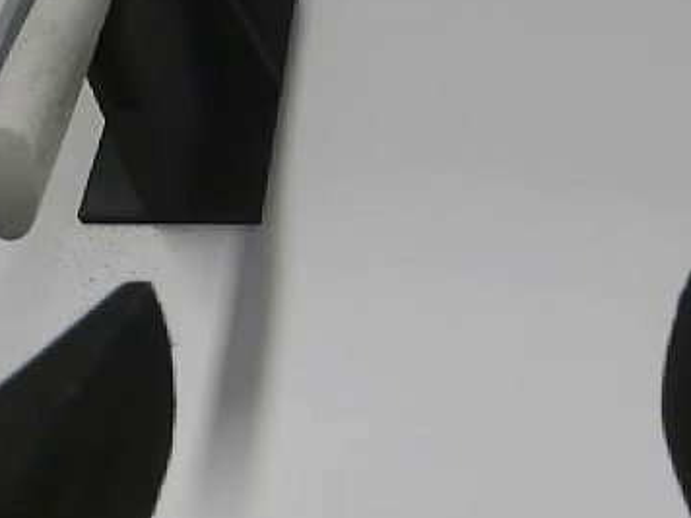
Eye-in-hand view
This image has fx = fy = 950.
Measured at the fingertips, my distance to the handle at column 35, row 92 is 18.4 centimeters.
